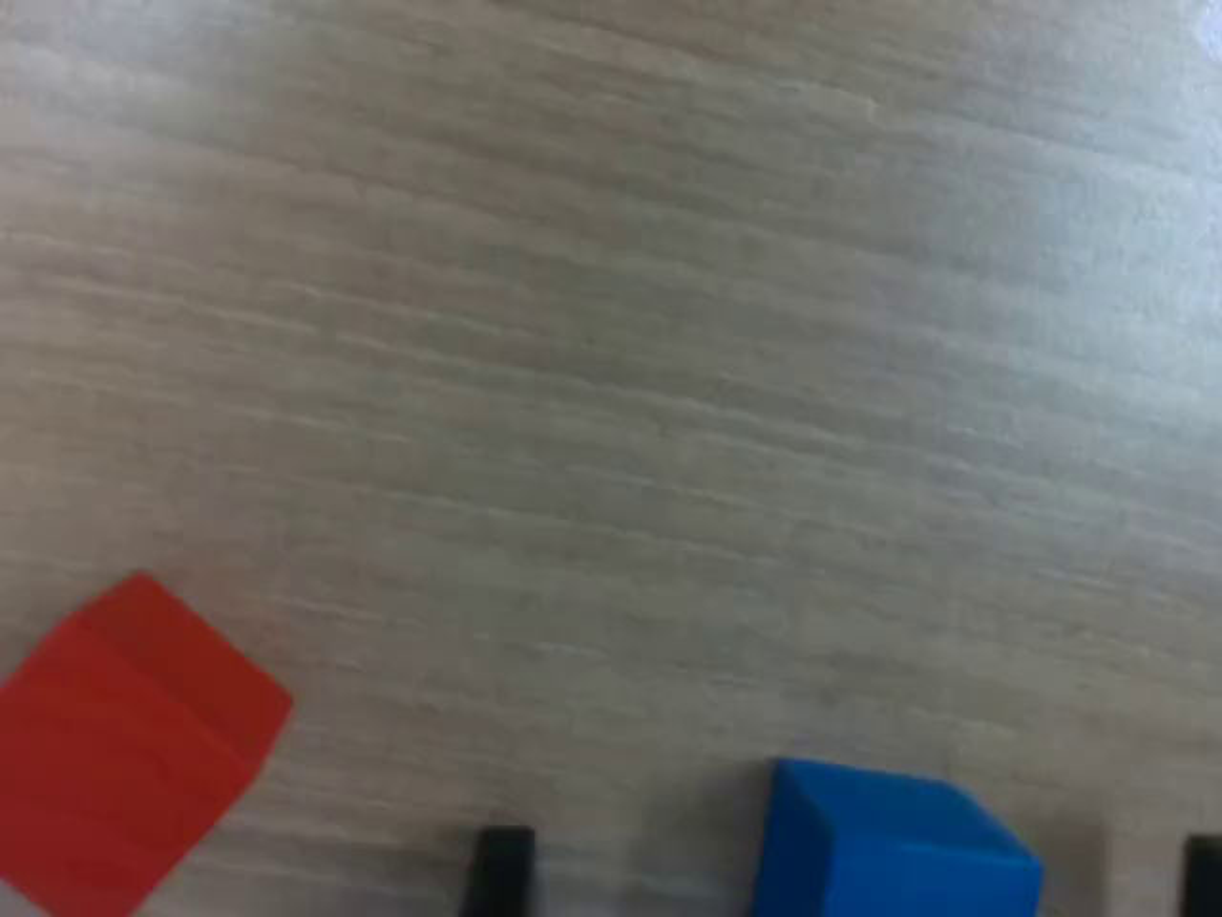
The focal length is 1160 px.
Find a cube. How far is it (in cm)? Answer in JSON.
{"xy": [860, 841], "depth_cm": 13.1}
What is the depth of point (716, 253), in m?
0.147
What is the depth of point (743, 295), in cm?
14.8
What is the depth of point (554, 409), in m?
0.147
